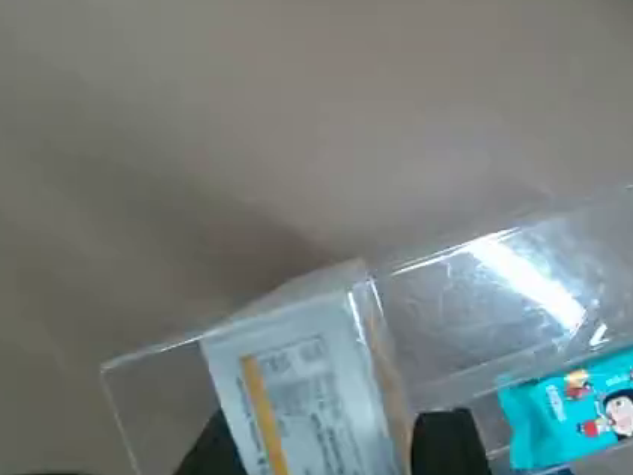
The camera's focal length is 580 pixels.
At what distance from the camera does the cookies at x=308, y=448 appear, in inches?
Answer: 5.1 inches
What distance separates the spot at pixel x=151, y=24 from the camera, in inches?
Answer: 17.6 inches
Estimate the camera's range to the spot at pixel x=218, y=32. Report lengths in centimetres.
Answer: 44.3 centimetres
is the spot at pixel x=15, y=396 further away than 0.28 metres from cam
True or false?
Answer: true
